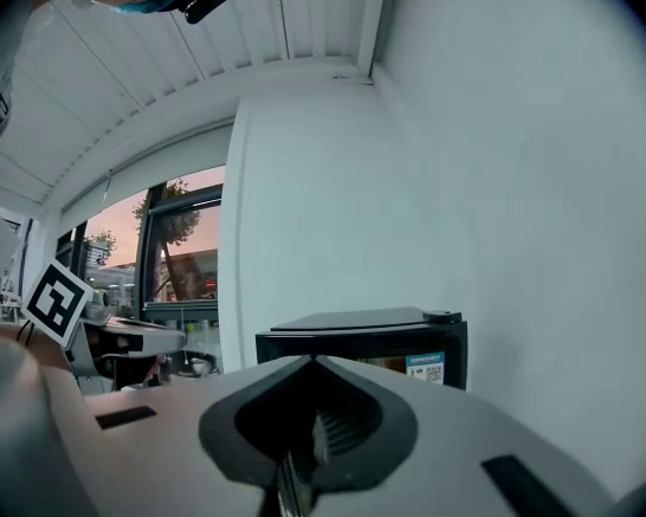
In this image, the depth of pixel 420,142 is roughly 30 inches.
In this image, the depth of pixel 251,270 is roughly 30 inches.
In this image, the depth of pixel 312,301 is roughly 29 inches.
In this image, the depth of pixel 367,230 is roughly 31 inches.
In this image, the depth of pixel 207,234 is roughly 44 inches.
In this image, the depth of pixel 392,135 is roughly 36 inches.
